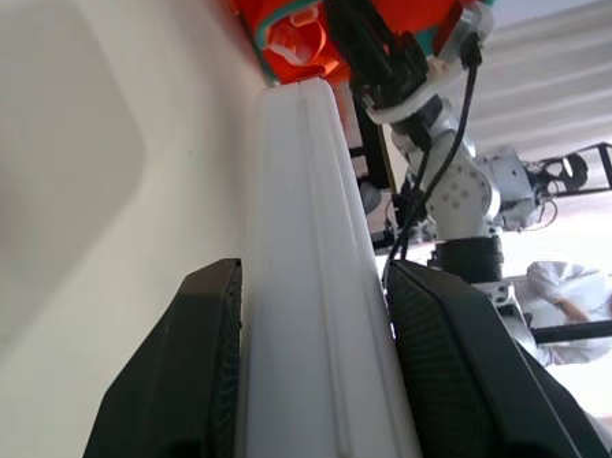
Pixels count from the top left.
Checking the spot at pixel <493, 334> against the spot at pixel <385, 115>, the one with less depth is the spot at pixel <493, 334>.
The spot at pixel <337, 317> has a depth from the camera of 92 millimetres.
When the spot at pixel <238, 364> and the spot at pixel <382, 45> are compared by distance to the camera, the closer is the spot at pixel <238, 364>.
The range from the camera to the spot at pixel <43, 2> is 211 millimetres.
